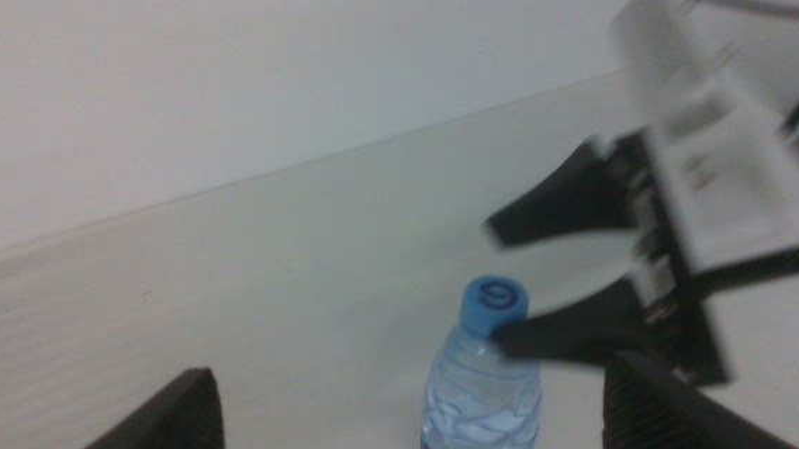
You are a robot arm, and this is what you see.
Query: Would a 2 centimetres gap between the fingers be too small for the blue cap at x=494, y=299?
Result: yes
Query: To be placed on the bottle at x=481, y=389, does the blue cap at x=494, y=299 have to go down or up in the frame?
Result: down
